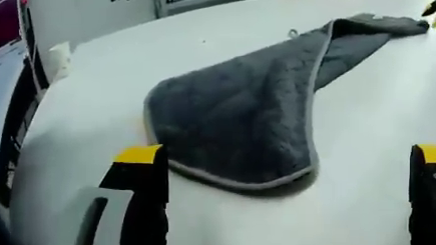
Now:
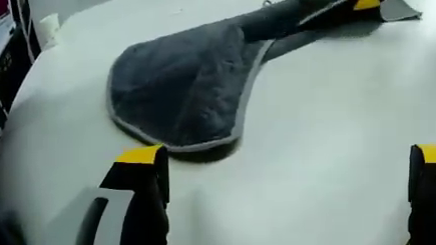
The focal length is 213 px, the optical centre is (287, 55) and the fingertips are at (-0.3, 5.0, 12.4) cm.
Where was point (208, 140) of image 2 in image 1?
[291, 173]
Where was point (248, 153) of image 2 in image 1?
[329, 180]
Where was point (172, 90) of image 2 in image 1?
[232, 126]
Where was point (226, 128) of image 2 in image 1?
[304, 159]
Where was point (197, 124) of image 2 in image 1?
[279, 159]
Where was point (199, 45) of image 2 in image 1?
[240, 79]
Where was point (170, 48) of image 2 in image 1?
[208, 83]
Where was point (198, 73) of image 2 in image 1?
[259, 107]
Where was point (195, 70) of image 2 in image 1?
[253, 104]
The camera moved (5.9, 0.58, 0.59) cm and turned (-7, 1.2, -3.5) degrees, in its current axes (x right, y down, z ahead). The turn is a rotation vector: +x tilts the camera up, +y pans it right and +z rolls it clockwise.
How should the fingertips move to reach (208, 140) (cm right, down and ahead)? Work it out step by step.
In image 1: (291, 173)
Lens distortion: too large to triangulate
Estimated depth ~ 15.6 cm
Right of the camera ~ -6.5 cm
Down from the camera ~ 6.9 cm
From the fingertips = (right, down, depth) - fingertips = (-6.5, 6.9, 15.6) - (-0.3, 5.0, 12.4) = (-6.2, 1.9, 3.2) cm
Between the fingers? no
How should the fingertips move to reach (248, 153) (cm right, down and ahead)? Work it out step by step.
In image 1: (329, 180)
Lens distortion: too large to triangulate
Estimated depth ~ 16.0 cm
Right of the camera ~ -3.3 cm
Down from the camera ~ 8.1 cm
From the fingertips = (right, down, depth) - fingertips = (-3.3, 8.1, 16.0) - (-0.3, 5.0, 12.4) = (-3.0, 3.1, 3.6) cm
Between the fingers? no
